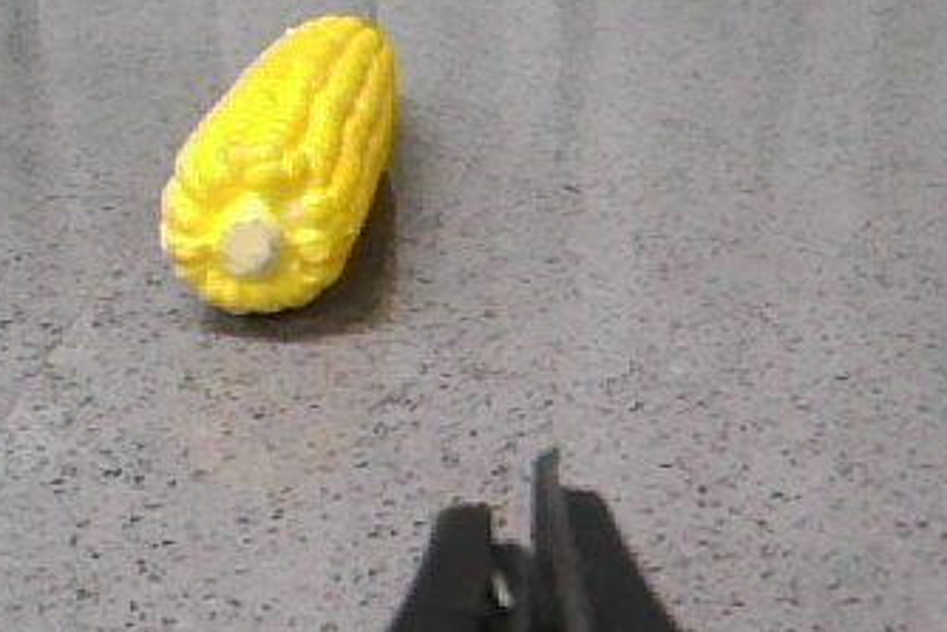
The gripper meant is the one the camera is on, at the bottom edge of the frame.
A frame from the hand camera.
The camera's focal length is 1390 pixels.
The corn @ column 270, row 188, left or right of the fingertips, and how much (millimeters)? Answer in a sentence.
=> In the left-right direction, the corn @ column 270, row 188 is displaced from the claw by 58 mm left.
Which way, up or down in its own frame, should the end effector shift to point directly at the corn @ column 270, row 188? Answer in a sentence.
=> In gripper coordinates, the vertical direction toward the corn @ column 270, row 188 is down.
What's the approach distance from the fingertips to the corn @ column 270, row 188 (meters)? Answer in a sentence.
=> For the fingertips to be even with the corn @ column 270, row 188, the arm must advance 0.210 m.
